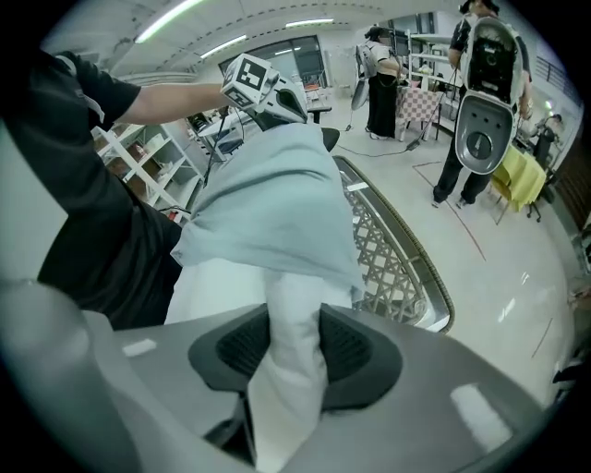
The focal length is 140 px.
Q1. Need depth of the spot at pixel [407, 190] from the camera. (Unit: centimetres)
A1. 110.0 centimetres

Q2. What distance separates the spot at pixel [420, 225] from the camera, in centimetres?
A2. 90.6 centimetres

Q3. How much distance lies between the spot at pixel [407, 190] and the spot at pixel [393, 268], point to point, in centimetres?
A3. 131.9 centimetres

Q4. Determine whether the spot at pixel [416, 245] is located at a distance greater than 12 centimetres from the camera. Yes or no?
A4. yes

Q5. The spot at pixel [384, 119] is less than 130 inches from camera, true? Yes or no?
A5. yes

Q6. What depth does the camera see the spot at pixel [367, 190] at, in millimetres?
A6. 381 millimetres

